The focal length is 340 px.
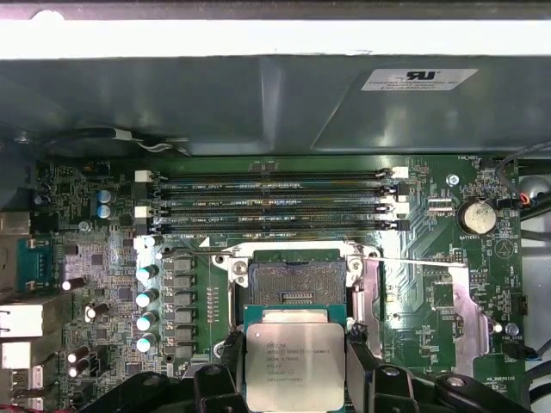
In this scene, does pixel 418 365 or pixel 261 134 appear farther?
pixel 418 365

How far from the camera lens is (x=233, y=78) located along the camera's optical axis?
0.104 metres

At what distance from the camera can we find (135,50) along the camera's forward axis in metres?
0.061

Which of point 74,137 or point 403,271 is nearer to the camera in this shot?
point 74,137

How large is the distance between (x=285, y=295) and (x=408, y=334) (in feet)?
0.266

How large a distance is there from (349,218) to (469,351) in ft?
0.303

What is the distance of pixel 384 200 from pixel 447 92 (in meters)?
0.098

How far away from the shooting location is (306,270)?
0.680 feet

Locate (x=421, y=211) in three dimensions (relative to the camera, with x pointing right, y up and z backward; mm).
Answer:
(92, 0, -213)

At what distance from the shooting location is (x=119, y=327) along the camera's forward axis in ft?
0.679

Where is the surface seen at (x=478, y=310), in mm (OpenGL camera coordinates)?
(91, -44, -151)

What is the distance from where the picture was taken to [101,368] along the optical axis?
0.198 meters

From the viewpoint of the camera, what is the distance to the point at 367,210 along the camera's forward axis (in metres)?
0.209

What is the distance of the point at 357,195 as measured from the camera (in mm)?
209

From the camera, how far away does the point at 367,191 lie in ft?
0.686

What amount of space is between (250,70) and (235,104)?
31mm

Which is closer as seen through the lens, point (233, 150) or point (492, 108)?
point (492, 108)

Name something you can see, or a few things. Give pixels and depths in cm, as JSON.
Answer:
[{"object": "cpu", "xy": [294, 372], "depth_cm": 14.7}, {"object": "socket", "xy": [297, 277], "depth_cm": 20.7}]
